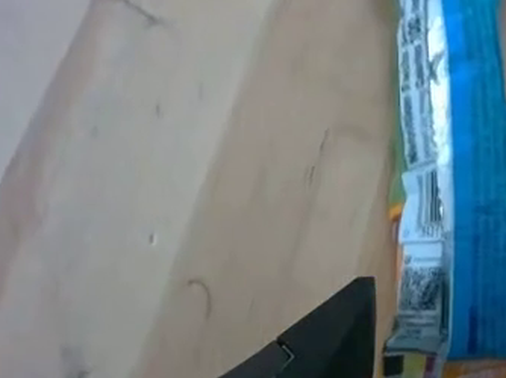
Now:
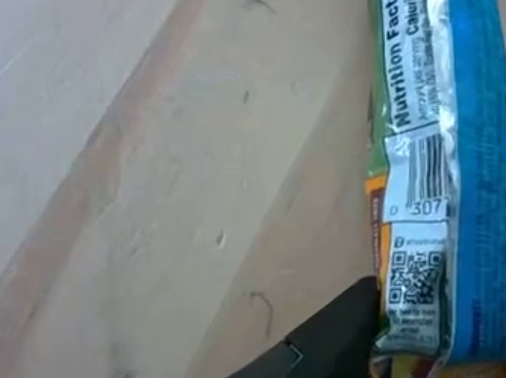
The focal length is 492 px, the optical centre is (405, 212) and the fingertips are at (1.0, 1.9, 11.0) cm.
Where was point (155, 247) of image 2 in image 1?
[91, 251]
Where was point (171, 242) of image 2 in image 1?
[106, 247]
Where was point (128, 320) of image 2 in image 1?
[77, 318]
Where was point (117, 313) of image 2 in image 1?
[65, 314]
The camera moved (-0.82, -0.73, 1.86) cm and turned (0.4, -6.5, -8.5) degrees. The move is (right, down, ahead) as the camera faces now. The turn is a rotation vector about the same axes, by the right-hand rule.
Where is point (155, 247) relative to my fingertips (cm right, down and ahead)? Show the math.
In image 1: (91, 251)
Lens distortion: small
Corrected for the turn = (91, 251) rotated by (-0.4, 6.5, 8.5) degrees = (162, 212)
Parallax in y = 212 - 247 = -35 px
Pixels from centre = 212 - 212 = 0 px
Depth = (focal length * move down - pixels from centre * move ahead) / parallax = (492 * (-0.73) - 0 * 1.86) / (-35) = (-359.16 - 0) / (-35) = -359.16 / (-35) = 10.3 cm
Right of the camera = (x - centre x) * depth / focal length = (155 - 405) * 10.3 / 492 = -5.2 cm
Down from the camera = (y - centre y) * depth / focal length = (247 - 212) * 10.3 / 492 = 0.7 cm
Offset = (right, down, depth) - fingertips = (-5.2, 0.7, 10.3) - (1.0, 1.9, 11.0) = (-6.2, -1.2, -0.7) cm
Between the fingers? no
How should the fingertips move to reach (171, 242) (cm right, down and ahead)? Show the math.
In image 1: (106, 247)
Lens distortion: small
Corrected for the turn = (106, 247) rotated by (-0.4, 6.5, 8.5) degrees = (176, 210)
Parallax in y = 210 - 242 = -32 px
Pixels from centre = 210 - 212 = -2 px
Depth = (focal length * move down - pixels from centre * move ahead) / parallax = (492 * (-0.73) - (-2) * 1.86) / (-32) = (-359.16 - (-3.72)) / (-32) = -355.44 / (-32) = 11.1 cm
Right of the camera = (x - centre x) * depth / focal length = (171 - 405) * 11.1 / 492 = -5.3 cm
Down from the camera = (y - centre y) * depth / focal length = (242 - 212) * 11.1 / 492 = 0.7 cm
Offset = (right, down, depth) - fingertips = (-5.3, 0.7, 11.1) - (1.0, 1.9, 11.0) = (-6.3, -1.2, 0.1) cm
Between the fingers? no
